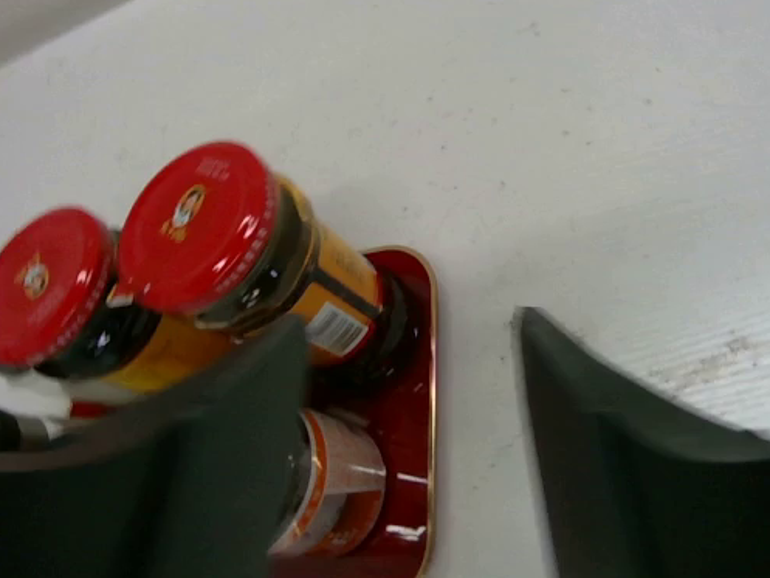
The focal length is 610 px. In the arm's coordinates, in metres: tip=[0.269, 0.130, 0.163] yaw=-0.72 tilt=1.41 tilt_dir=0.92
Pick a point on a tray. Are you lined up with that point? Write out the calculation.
Tray: pixel (378, 574)
Going straight down, the gripper lands at: (557, 442)
Gap right in the picture ≈ -0.080 m
Gap up in the picture ≈ -0.050 m
Picture right, in the arm's axes = (cos(yaw), sin(yaw)) = (cos(-0.72), sin(-0.72)) = (0.752, -0.659)
Picture up, in the arm's axes = (-sin(yaw), cos(yaw)) = (0.659, 0.752)
Move = gap right × picture right + gap up × picture up = -0.080 × (0.752, -0.659) + (-0.050) × (0.659, 0.752) = (-0.093, 0.015) m
Goal = tip + move = (0.269, 0.130) + (-0.093, 0.015) = (0.176, 0.145) m
Distance to move = √((-0.093)² + 0.015²) = 0.094 m
Lined up (within 0.02 m)? 0.094 ≥ 0.02, so no
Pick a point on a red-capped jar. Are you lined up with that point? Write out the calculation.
Red-capped jar: pixel (223, 244)
Going straight down, the gripper lands at: (557, 442)
Gap right in the picture ≈ -0.070 m
Gap up in the picture ≈ 0.041 m
Picture right, in the arm's axes = (cos(yaw), sin(yaw)) = (cos(-0.72), sin(-0.72)) = (0.752, -0.659)
Picture up, in the arm's axes = (-sin(yaw), cos(yaw)) = (0.659, 0.752)
Move = gap right × picture right + gap up × picture up = -0.070 × (0.752, -0.659) + 0.041 × (0.659, 0.752) = (-0.026, 0.077) m
Goal = tip + move = (0.269, 0.130) + (-0.026, 0.077) = (0.243, 0.207) m
Distance to move = √((-0.026)² + 0.077²) = 0.081 m
Lined up (within 0.02 m)? 0.081 ≥ 0.02, so no
